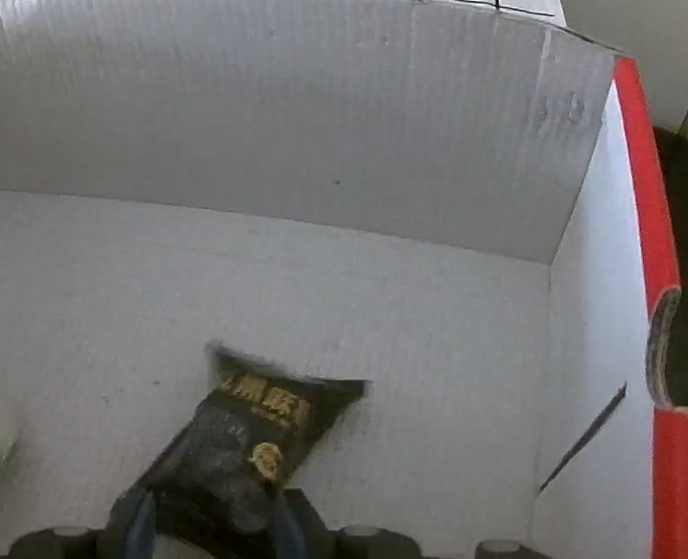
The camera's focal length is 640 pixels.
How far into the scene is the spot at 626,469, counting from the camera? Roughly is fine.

13 centimetres

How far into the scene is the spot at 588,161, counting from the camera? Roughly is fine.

21 centimetres

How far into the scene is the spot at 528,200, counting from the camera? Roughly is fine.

24 centimetres

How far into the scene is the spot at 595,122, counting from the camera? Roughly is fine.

20 centimetres

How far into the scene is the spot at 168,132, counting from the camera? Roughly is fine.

24 centimetres

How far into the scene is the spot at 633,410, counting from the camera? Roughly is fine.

13 centimetres

